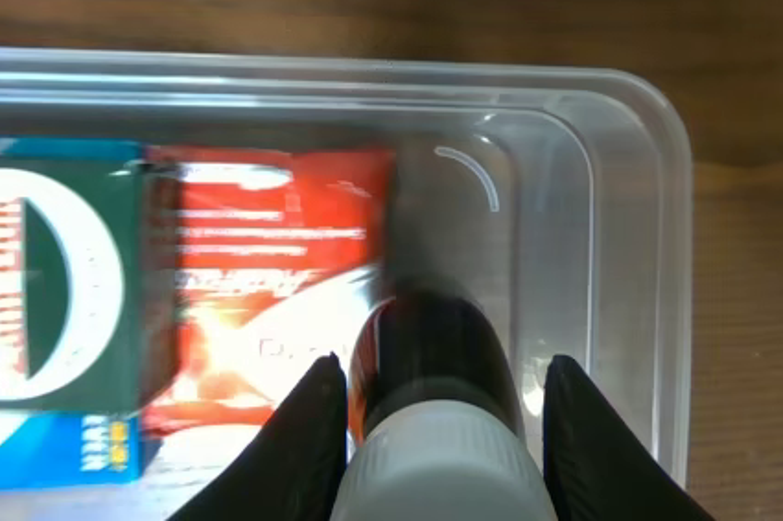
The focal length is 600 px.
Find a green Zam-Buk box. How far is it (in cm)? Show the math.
Pixel: (23, 243)
Edge pixels: (19, 408), (24, 159)
Span in pixels = √((24 - 19)² + (408 - 159)²) = 249 px
True span ≈ 6.0 cm
Distance from the camera = focal length × true span / span in pixels = 600 × 6.0 / 249 = 14.5 cm
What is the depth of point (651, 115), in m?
0.121
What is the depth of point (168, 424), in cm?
16.8
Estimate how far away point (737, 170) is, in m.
0.233
